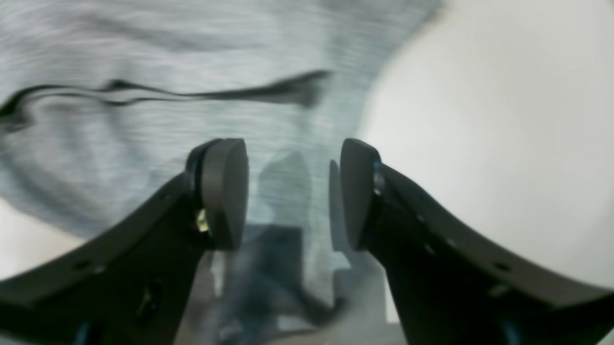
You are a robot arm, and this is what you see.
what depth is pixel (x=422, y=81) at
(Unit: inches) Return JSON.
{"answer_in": 6.8}
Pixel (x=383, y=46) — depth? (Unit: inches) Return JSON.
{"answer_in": 6.6}
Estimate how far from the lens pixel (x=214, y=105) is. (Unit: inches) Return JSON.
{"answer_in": 5.4}
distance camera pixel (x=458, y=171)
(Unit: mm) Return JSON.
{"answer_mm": 175}
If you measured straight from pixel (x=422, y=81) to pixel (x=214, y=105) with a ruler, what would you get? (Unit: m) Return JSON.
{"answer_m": 0.131}
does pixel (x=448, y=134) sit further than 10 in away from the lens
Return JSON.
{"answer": false}
